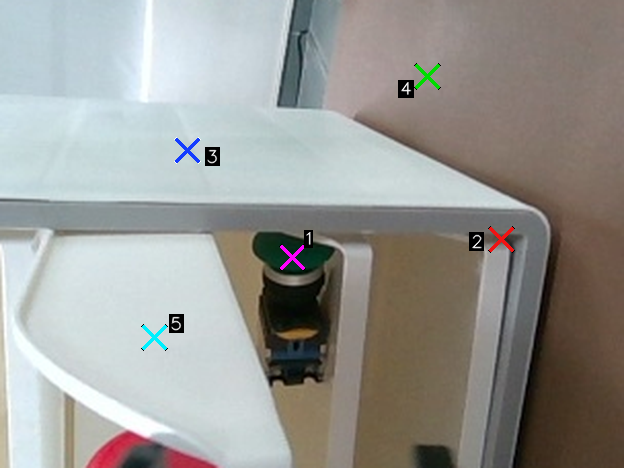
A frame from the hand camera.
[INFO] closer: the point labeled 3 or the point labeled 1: the point labeled 1
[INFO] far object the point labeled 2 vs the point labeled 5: the point labeled 2
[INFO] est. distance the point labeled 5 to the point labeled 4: 0.347 m
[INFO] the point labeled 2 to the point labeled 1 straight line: 0.094 m
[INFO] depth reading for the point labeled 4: 0.514 m
